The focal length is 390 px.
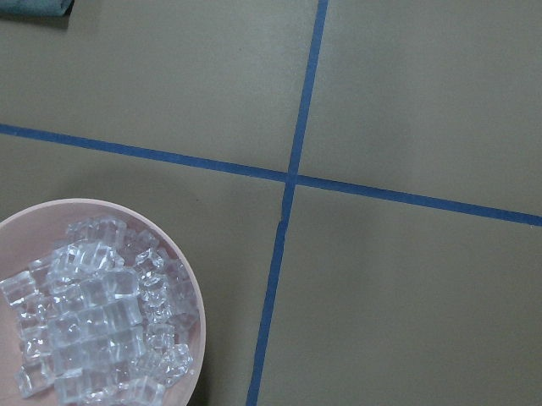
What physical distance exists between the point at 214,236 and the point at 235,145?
3.78 inches

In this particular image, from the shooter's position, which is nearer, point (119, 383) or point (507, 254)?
point (119, 383)

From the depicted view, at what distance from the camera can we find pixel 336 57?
0.41m

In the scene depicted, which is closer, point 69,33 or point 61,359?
point 61,359

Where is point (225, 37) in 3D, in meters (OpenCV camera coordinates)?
(-0.049, -0.175, 0.416)

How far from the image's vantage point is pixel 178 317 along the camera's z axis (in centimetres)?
33.2

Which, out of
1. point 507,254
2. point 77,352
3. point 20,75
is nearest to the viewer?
point 77,352

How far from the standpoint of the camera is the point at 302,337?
38.2 centimetres

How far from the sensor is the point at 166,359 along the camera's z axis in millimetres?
332

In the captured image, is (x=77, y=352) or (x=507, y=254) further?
(x=507, y=254)

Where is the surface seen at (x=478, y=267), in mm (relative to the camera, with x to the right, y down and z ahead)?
(203, 65, 386)

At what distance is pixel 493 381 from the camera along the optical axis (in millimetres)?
374

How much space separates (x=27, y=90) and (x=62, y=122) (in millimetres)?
53

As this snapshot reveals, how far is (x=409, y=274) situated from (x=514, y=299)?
105 mm

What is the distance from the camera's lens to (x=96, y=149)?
0.41 metres

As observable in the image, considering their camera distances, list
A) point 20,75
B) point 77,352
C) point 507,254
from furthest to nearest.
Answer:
1. point 20,75
2. point 507,254
3. point 77,352

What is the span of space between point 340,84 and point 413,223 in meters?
0.16

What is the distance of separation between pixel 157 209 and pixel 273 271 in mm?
133

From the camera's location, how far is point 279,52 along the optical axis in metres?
0.41

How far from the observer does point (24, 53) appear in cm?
41.8

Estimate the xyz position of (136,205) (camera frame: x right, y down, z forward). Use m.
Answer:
(-0.138, 0.004, 0.398)

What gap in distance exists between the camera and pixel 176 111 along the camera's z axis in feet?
1.34

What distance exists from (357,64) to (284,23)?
89 mm
